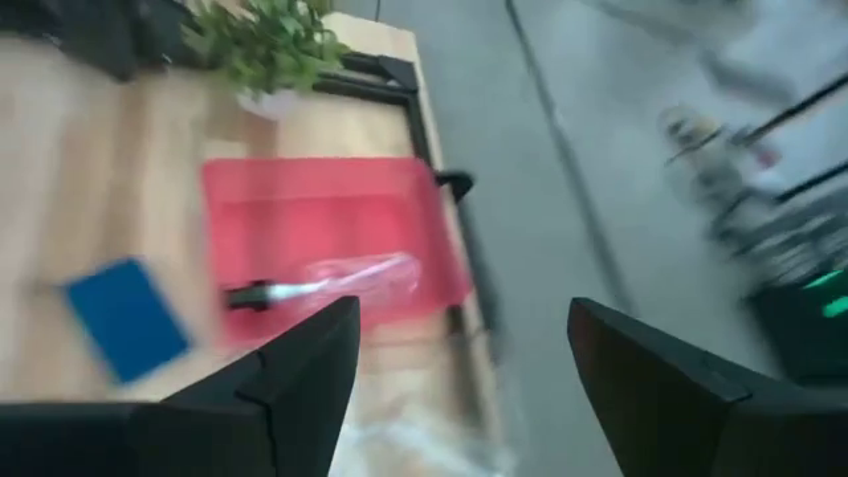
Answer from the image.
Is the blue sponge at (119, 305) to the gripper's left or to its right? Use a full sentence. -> To center on the blue sponge at (119, 305), the arm must translate left.
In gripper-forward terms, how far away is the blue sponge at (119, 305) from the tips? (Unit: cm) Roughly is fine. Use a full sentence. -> The axial distance from the jaws to the blue sponge at (119, 305) is 24cm.
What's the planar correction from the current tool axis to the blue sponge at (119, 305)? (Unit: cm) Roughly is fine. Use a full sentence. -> The alignment correction needed for the blue sponge at (119, 305) in the gripper's frame is 29cm to the left and 13cm down.
